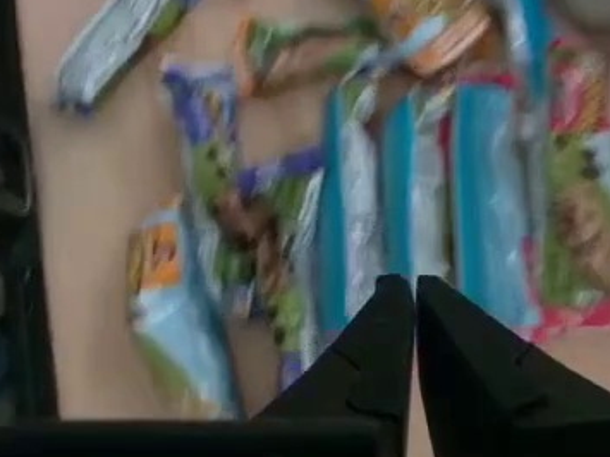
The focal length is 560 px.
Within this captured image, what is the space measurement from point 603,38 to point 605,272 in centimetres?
12.2

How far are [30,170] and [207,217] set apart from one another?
0.103 metres

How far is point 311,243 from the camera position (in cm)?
23.9

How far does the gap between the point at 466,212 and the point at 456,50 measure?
0.077 meters

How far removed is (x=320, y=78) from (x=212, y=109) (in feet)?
0.186

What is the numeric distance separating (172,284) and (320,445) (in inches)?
8.71

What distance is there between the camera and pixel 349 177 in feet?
0.796

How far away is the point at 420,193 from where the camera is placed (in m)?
0.241

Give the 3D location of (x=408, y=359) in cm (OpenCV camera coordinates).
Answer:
(1.3, 1.7, 7.2)

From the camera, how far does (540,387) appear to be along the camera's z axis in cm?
6.2

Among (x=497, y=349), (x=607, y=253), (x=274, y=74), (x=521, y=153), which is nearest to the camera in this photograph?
(x=497, y=349)

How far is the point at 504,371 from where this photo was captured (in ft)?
0.217

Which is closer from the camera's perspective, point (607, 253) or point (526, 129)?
point (607, 253)

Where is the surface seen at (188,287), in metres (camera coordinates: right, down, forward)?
(-0.049, 0.025, 0.250)

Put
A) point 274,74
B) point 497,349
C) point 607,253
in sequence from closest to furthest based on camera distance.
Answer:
point 497,349 → point 607,253 → point 274,74

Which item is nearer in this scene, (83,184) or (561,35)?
(561,35)

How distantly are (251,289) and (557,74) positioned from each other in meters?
0.162

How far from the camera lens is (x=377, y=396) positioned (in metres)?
0.062

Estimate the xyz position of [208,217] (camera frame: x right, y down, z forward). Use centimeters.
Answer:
(-4.2, -0.5, 25.7)

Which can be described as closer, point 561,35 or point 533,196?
point 533,196

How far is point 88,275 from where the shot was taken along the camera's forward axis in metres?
0.281

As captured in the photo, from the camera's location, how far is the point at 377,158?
0.829 ft

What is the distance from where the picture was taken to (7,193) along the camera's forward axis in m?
0.273
